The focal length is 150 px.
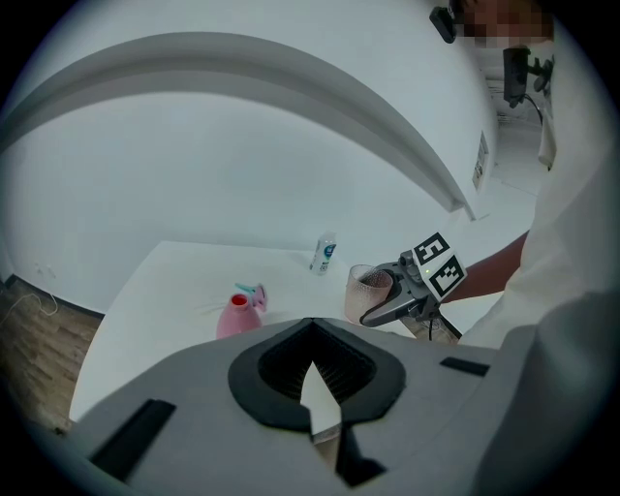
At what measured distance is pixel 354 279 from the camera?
0.240 metres

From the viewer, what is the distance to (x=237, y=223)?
22.26 inches

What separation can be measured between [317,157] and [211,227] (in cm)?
52.4

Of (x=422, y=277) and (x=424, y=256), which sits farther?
(x=424, y=256)

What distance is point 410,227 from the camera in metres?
0.982

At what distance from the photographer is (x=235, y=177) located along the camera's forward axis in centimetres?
48.5

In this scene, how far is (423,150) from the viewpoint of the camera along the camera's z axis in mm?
607

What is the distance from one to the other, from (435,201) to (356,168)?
89.0 centimetres

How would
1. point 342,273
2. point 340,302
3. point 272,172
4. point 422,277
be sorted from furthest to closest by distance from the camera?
point 342,273 > point 272,172 > point 340,302 > point 422,277

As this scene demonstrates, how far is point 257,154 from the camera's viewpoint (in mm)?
475

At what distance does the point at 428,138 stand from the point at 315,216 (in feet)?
2.352

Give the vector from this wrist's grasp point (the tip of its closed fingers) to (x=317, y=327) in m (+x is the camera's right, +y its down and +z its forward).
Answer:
(-0.003, 0.003, -0.014)

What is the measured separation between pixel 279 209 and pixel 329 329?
57.9 cm

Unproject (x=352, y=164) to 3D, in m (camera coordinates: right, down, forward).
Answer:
(0.194, -0.394, 0.618)

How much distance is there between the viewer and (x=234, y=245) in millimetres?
601

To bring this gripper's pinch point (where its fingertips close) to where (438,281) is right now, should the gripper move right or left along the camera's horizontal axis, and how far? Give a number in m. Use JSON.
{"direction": "right", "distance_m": 0.174}

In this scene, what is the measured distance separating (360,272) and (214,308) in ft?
1.124

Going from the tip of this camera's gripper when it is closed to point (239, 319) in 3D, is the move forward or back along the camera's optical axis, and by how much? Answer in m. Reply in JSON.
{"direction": "forward", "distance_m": 0.064}

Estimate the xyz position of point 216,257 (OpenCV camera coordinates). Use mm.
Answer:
(-331, 32, 463)

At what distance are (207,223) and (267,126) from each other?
0.443 metres

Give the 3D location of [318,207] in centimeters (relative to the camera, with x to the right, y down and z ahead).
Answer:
(3.5, -18.7, 66.3)

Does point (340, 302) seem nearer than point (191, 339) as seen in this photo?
No

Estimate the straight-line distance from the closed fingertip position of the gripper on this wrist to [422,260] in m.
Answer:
0.188

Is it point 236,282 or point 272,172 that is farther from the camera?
point 272,172

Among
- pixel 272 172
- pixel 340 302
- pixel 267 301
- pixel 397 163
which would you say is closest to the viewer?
pixel 267 301

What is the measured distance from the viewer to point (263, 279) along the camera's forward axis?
444 mm

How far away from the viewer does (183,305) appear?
26.6 centimetres
